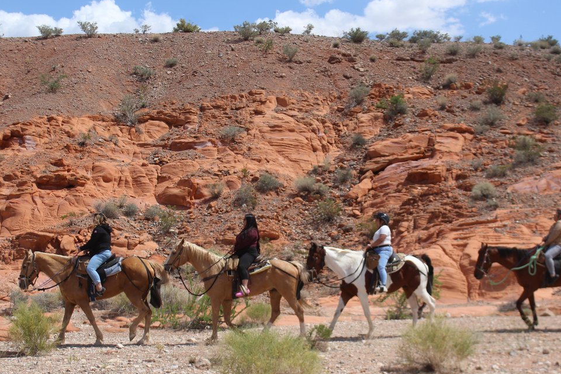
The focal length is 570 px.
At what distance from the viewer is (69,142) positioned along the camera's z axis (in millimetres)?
29078

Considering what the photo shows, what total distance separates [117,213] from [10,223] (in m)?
4.62

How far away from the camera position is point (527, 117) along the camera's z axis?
29405mm

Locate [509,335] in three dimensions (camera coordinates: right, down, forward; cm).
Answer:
(430, 279, 1058)

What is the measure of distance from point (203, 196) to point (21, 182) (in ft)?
26.8

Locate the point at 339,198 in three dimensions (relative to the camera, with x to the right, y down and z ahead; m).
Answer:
(2.73, 0.52, 26.30)

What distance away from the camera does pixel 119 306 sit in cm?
1730

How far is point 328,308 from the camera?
706 inches

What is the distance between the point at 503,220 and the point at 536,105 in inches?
527

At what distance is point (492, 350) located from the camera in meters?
9.12

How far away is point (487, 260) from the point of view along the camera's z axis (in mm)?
12271

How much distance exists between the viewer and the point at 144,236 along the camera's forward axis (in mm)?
24100

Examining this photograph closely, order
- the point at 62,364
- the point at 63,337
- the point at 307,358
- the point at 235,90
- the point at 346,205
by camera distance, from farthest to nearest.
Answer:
the point at 235,90 > the point at 346,205 > the point at 63,337 > the point at 62,364 > the point at 307,358

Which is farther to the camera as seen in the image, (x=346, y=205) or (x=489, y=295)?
(x=346, y=205)

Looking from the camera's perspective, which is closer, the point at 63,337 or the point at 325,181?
the point at 63,337

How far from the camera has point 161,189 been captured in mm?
27521

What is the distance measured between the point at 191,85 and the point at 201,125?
5.10m

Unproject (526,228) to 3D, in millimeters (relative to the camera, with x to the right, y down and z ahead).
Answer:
(8484, 1440, 19543)

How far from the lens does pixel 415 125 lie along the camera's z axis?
1154 inches

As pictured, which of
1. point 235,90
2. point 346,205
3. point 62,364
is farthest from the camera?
point 235,90

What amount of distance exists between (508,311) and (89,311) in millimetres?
10449

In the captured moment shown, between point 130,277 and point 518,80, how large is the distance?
2981 cm

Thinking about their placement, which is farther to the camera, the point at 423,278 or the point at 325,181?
the point at 325,181
